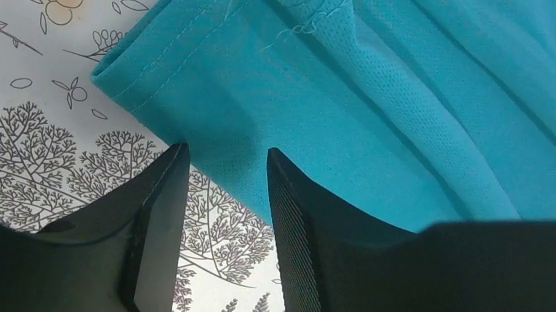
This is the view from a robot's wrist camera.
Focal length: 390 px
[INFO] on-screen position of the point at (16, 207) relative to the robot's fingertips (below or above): Below
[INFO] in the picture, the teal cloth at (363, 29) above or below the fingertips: Above
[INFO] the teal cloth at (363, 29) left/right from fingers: Right by 50 millimeters
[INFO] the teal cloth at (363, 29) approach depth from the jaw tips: 29 millimeters
